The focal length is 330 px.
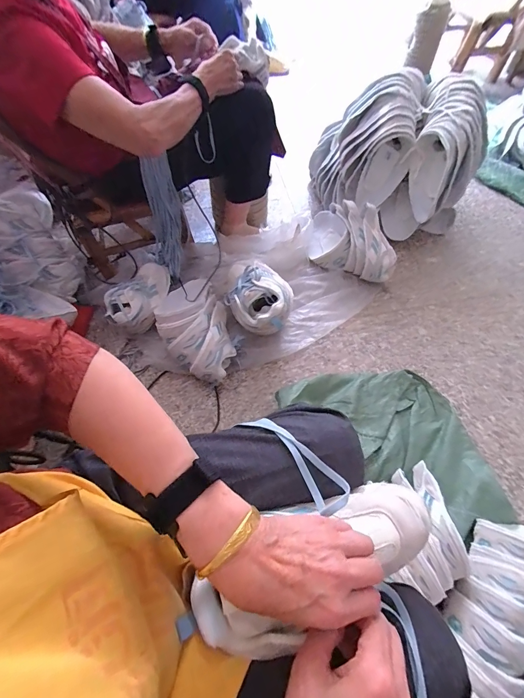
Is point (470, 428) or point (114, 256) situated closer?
point (470, 428)

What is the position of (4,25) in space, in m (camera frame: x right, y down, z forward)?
(-0.428, -0.539, 0.547)

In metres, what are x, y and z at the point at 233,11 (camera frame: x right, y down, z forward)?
(-0.137, -1.633, 1.593)

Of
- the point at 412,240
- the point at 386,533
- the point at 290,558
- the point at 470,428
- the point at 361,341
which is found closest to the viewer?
the point at 290,558

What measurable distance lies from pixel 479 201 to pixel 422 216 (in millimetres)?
522

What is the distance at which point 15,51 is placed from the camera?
58.1 cm

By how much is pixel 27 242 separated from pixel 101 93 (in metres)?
0.402

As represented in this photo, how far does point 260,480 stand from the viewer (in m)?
0.359

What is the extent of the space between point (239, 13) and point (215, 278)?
1519 mm

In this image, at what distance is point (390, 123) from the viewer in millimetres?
997

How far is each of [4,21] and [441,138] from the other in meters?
1.025

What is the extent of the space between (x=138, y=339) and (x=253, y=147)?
0.646 meters

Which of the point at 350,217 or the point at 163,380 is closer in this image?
the point at 163,380

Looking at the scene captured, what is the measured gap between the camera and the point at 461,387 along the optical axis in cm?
91.8

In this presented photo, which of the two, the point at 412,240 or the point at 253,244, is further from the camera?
the point at 412,240

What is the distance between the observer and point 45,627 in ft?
0.640

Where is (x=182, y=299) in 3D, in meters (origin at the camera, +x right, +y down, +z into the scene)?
(-0.229, -0.143, 0.950)

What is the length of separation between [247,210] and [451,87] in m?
0.741

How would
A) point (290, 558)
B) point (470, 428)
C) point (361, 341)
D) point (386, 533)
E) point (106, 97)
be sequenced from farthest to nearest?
point (361, 341) → point (470, 428) → point (106, 97) → point (386, 533) → point (290, 558)

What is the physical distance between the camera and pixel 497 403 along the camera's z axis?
2.939 ft

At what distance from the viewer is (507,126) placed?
1.445m

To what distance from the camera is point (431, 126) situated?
0.978m

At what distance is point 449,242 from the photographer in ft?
4.020
